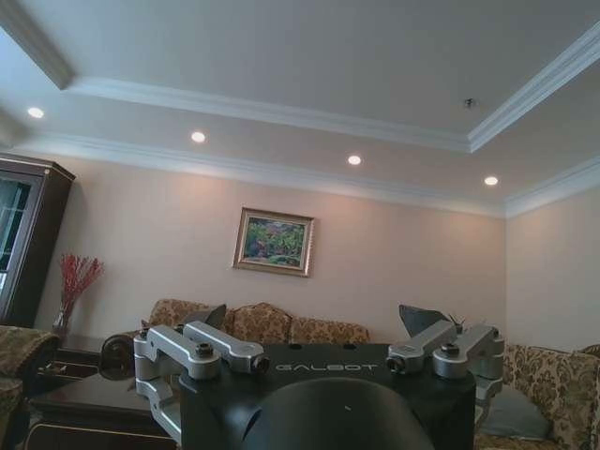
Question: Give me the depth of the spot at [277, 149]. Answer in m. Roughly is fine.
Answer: 3.6 metres

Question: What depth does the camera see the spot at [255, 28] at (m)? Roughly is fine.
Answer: 2.2 metres

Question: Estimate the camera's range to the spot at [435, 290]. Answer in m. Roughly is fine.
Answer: 3.9 metres

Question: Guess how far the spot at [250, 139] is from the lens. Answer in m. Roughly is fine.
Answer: 3.5 metres

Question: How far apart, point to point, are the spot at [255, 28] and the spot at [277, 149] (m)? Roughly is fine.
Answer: 1.4 metres

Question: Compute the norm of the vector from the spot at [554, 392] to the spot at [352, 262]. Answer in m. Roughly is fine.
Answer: 2.1 metres

